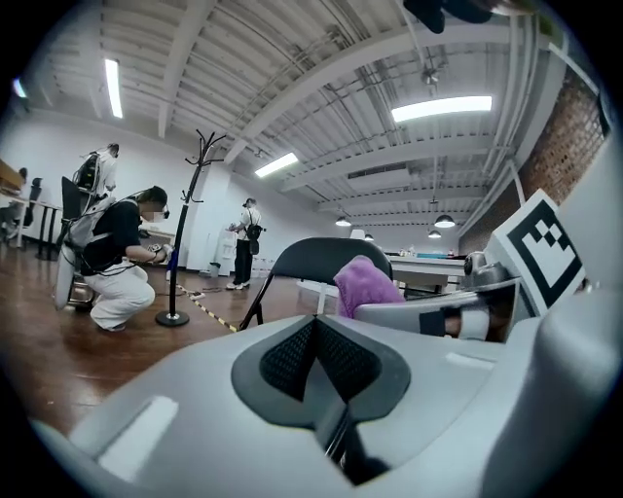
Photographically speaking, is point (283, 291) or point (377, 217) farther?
point (377, 217)

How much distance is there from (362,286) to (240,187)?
405.4 cm

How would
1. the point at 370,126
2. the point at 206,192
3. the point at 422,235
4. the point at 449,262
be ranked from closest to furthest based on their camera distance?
the point at 449,262 → the point at 370,126 → the point at 206,192 → the point at 422,235

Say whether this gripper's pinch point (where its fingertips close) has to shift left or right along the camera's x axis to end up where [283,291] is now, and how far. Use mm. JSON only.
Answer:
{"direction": "left", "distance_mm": 558}

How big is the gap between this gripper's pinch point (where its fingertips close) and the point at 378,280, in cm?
7.0

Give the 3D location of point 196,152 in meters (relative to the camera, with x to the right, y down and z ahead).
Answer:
(-2.611, -2.083, 2.444)

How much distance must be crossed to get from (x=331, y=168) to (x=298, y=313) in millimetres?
3034

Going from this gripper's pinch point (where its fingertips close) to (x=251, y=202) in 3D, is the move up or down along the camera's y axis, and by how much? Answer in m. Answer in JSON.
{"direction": "up", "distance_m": 0.806}

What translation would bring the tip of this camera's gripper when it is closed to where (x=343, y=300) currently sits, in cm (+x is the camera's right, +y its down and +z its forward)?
(2.6, 0.8, 4.5)

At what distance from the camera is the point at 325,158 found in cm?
304.1

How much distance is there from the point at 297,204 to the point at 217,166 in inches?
105.83

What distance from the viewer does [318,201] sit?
5468 millimetres

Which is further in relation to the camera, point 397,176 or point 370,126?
point 397,176

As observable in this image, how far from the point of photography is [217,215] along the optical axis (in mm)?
2915

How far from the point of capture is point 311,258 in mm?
552

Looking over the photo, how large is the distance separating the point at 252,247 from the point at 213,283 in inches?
38.22

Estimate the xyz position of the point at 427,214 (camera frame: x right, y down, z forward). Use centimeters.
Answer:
(413.5, -109.8, 444.3)

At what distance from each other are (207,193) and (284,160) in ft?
6.015

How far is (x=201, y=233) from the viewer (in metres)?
2.689

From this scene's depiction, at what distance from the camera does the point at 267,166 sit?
2636mm

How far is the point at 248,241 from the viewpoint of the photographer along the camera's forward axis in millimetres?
2427

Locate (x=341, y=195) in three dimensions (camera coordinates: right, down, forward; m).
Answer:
(0.938, -1.655, 4.669)

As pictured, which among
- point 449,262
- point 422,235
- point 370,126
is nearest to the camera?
point 449,262

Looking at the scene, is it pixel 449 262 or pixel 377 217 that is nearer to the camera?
pixel 449 262

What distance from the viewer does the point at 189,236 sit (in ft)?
8.486

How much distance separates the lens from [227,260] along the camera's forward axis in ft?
10.006

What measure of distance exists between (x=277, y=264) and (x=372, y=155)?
3.017 m
